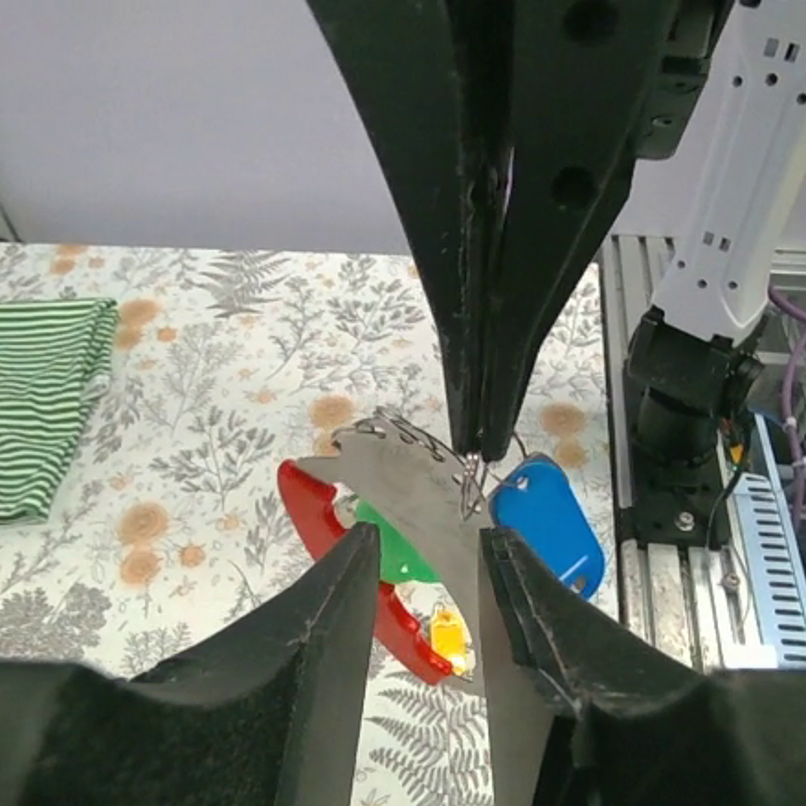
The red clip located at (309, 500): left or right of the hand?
left
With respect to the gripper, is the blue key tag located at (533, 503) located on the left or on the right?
right
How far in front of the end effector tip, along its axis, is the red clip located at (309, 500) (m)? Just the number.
0.050
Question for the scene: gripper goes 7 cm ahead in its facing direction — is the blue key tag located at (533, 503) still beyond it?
Nope
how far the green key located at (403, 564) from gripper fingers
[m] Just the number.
0.079
